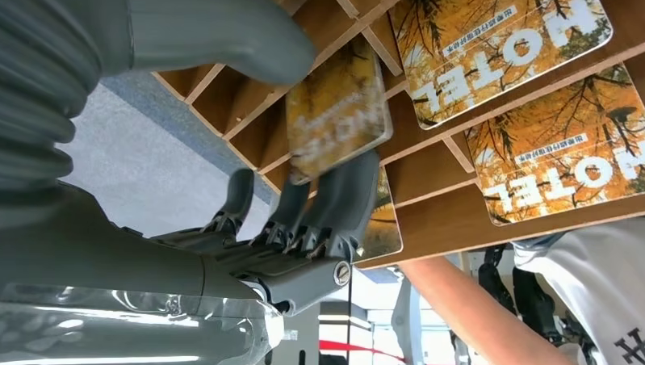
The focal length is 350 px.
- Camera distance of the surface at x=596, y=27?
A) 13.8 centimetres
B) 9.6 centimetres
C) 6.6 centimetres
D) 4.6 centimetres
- B) 9.6 centimetres
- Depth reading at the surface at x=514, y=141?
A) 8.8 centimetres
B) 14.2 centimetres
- B) 14.2 centimetres
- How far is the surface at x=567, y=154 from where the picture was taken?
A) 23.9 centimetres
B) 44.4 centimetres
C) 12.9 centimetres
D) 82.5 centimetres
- C) 12.9 centimetres
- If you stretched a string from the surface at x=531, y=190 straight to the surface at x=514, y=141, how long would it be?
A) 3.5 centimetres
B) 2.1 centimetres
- B) 2.1 centimetres
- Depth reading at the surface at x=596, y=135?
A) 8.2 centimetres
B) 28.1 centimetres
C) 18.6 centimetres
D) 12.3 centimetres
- D) 12.3 centimetres
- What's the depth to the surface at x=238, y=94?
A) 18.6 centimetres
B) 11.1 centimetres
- A) 18.6 centimetres
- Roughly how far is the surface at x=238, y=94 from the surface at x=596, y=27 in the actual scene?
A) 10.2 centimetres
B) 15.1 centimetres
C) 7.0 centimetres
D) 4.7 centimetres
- B) 15.1 centimetres
